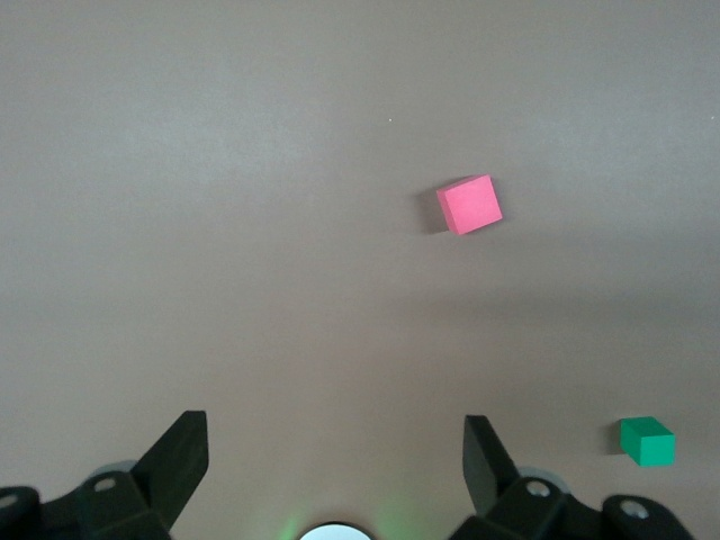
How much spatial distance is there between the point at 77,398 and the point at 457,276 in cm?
61.1

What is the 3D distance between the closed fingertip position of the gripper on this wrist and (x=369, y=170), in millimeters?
479

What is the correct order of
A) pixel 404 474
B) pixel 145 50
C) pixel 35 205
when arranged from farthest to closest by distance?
pixel 404 474
pixel 35 205
pixel 145 50

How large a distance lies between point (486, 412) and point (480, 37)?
0.535m

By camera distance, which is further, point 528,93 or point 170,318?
point 170,318

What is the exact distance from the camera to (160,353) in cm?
65.4

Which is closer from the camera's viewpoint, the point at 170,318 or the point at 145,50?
the point at 145,50

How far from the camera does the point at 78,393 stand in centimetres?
66.8

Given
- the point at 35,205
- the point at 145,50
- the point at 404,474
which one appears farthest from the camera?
the point at 404,474

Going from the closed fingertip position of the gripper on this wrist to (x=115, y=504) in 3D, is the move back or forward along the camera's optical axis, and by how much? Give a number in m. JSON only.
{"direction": "back", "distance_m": 0.068}

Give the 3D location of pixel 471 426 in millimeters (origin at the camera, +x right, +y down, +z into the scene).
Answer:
(36, 51, 145)

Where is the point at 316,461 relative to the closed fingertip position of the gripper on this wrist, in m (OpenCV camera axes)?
(-0.064, 0.236, 0.530)

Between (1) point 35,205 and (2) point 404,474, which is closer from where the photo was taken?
(1) point 35,205

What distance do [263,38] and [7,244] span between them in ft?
1.528

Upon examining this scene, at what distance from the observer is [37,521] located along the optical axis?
3.85 inches

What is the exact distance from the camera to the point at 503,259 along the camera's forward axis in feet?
2.045

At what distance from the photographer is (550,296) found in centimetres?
63.5

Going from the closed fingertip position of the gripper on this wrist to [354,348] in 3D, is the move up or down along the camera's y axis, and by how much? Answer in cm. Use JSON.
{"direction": "down", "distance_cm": 4.7}

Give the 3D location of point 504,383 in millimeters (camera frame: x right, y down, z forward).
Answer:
(216, 165, 665)

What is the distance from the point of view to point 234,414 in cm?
67.6

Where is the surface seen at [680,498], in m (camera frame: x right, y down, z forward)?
(0.518, 0.367, 0.708)

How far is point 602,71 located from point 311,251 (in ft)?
1.500

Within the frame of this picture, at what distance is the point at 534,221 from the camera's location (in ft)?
2.006

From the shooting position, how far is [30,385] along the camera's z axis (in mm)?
665

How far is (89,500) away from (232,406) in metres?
0.611

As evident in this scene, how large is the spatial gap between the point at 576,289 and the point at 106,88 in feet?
2.323

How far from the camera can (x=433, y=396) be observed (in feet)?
2.197
